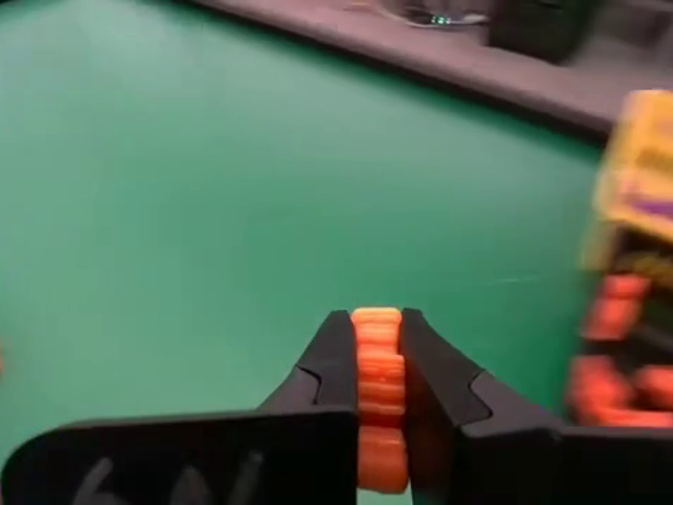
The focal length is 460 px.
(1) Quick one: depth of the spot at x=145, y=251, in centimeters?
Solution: 29.4 cm.
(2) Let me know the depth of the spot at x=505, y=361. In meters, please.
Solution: 0.245 m.
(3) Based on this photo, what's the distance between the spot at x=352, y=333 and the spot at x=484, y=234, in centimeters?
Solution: 24.3 cm.
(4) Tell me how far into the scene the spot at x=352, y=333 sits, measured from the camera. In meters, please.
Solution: 0.092 m.
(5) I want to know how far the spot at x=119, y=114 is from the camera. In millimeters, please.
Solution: 399 mm.
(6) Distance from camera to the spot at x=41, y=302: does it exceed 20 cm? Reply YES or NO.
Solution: YES.
